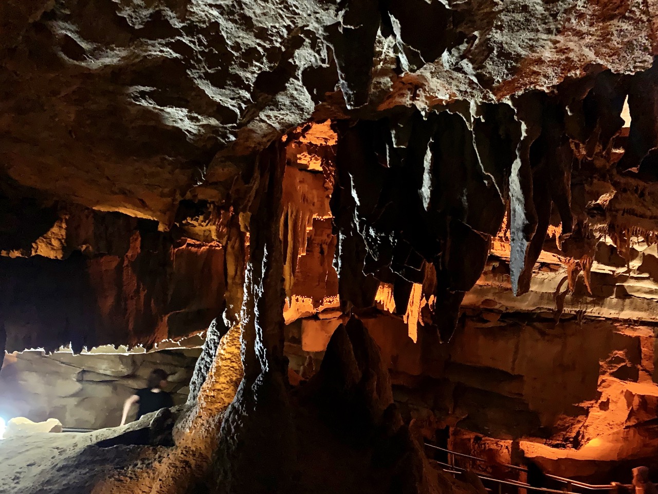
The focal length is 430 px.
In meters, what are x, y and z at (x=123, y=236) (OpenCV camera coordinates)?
(-1.97, -0.10, 4.07)

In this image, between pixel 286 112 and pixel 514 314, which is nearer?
pixel 286 112

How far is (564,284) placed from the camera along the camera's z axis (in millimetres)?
5930

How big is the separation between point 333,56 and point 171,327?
409cm

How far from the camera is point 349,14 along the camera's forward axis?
4.99ft

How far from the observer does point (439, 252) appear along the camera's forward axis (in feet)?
9.11

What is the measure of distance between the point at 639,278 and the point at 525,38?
510 centimetres

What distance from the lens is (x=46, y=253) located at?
355 cm

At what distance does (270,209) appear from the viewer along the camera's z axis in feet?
11.7

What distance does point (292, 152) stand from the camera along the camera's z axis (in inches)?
192

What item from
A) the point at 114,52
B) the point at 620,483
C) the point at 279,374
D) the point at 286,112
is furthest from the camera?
the point at 620,483

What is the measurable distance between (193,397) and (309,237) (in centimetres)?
305

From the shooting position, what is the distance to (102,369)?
30.5 feet

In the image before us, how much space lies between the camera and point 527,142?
220 centimetres

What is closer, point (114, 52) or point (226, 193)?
point (114, 52)

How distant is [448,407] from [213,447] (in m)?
4.74

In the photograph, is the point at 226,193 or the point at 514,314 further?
the point at 514,314

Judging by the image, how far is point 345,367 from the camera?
375cm

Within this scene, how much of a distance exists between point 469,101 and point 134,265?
3600 millimetres

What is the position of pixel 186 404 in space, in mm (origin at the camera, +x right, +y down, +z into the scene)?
(-1435, 1580, 4281)

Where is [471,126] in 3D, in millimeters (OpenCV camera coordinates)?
(810, -685, 2418)

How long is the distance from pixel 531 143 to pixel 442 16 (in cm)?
102

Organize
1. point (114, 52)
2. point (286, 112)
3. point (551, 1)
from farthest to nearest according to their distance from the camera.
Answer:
point (286, 112), point (114, 52), point (551, 1)
